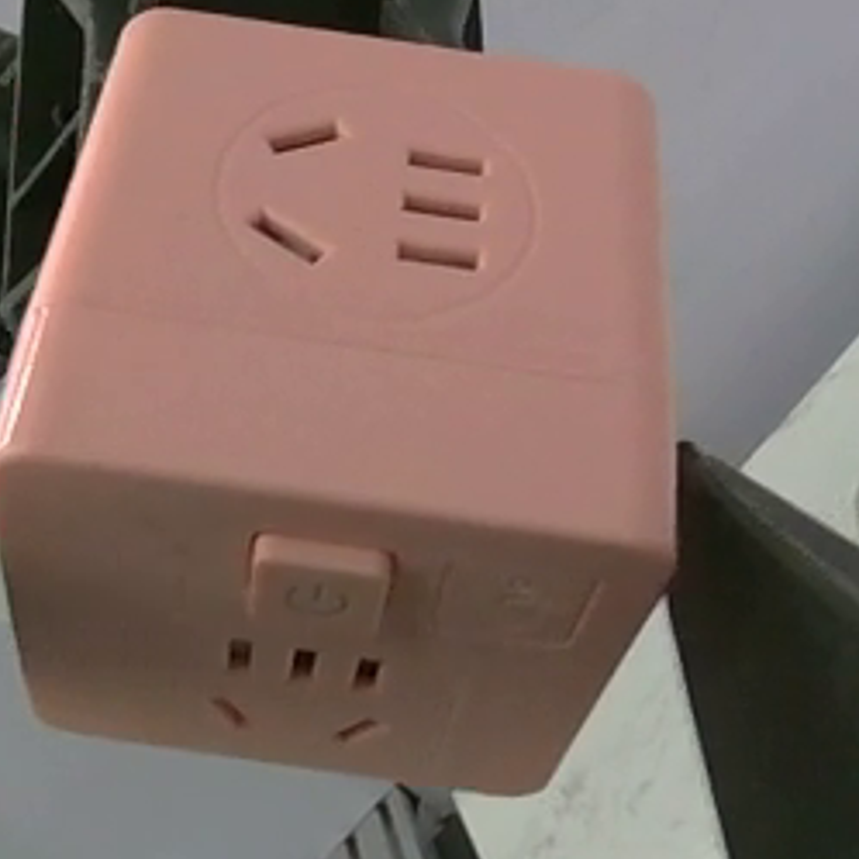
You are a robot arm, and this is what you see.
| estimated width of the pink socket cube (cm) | 5.8 |
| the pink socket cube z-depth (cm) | 11.5 |
